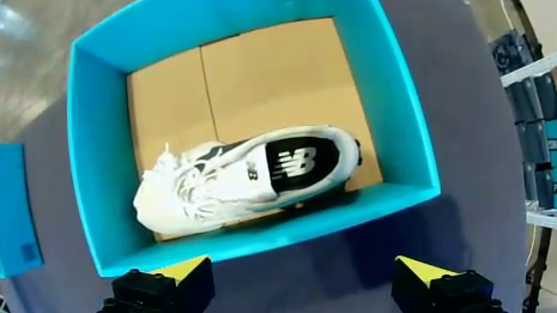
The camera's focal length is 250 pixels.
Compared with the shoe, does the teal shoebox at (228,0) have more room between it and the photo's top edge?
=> no
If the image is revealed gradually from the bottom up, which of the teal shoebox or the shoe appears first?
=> the shoe
